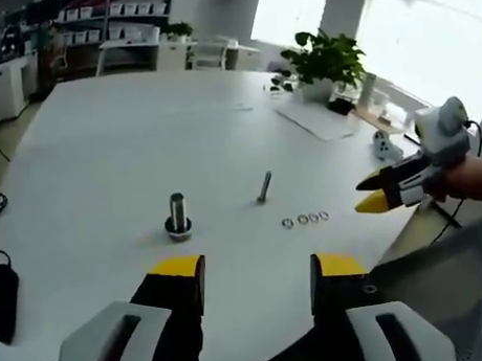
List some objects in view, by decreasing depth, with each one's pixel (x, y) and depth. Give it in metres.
- white storage bin: [158, 8]; 3.715 m
- white storage bin: [114, 32]; 3.460 m
- white storage bin: [129, 8]; 3.360 m
- white storage bin: [93, 36]; 3.210 m
- white storage bin: [115, 8]; 3.188 m
- white chair: [204, 54]; 2.840 m
- green potted plant: [180, 30]; 2.765 m
- green potted plant: [323, 63]; 0.910 m

